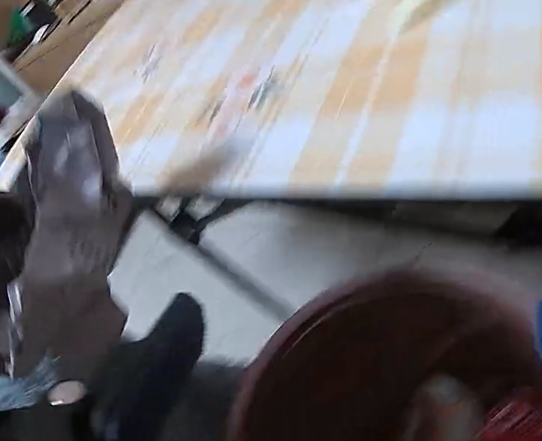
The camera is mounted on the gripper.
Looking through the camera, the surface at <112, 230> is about 213 mm away.
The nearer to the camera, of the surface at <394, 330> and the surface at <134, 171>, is the surface at <134, 171>.
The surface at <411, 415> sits 424 mm from the camera.
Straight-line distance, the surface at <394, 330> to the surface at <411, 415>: 127 mm.
